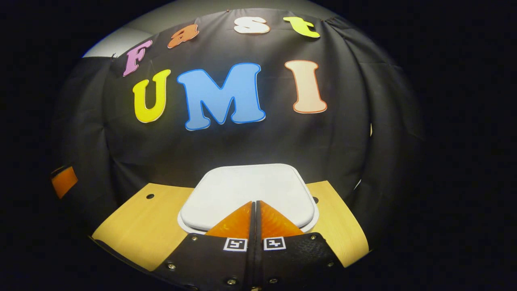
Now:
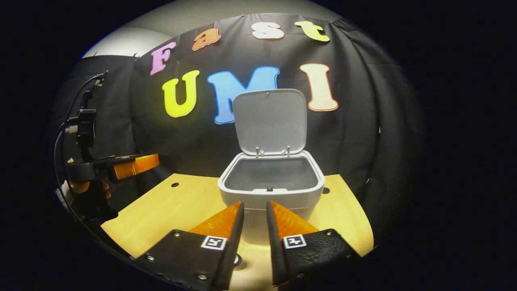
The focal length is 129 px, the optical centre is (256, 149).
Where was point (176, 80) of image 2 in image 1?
[146, 81]
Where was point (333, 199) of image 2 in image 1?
[322, 207]
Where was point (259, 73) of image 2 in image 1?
[237, 71]
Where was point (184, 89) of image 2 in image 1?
[154, 91]
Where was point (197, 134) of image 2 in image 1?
[168, 142]
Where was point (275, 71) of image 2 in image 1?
[256, 68]
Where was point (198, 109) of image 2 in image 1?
[167, 113]
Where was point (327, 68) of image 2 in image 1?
[315, 65]
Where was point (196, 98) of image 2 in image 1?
[166, 101]
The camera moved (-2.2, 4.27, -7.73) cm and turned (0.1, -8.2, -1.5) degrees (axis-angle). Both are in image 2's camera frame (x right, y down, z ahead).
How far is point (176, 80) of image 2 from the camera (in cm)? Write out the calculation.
Match in image 1: (146, 81)
Lens distortion: too large to triangulate
Depth by eye ≈ 56.8 cm
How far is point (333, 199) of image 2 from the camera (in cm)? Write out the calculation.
Match in image 1: (322, 207)
Lens distortion: too large to triangulate
Depth by eye ≈ 46.8 cm
